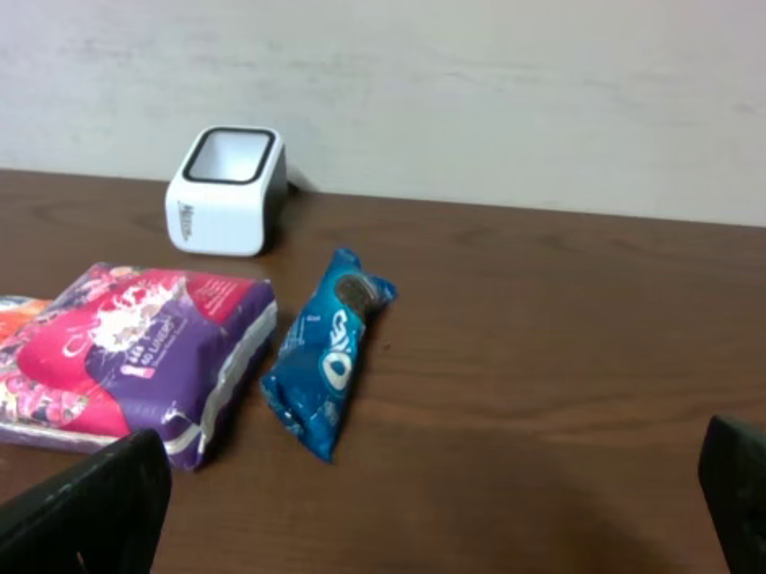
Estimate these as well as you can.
distance camera the blue packet
A. 300 mm
B. 153 mm
C. 1150 mm
D. 587 mm
A
Side offset from my fingertips to the blue packet?
A. left by 67 mm
B. right by 67 mm
A
